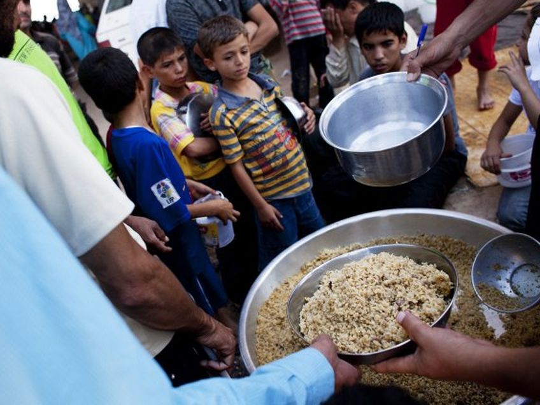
Question: How long is the small metal bowl at pixel (x=357, y=255) in actual size? A rough figure will do.
Answer: 0.4 meters.

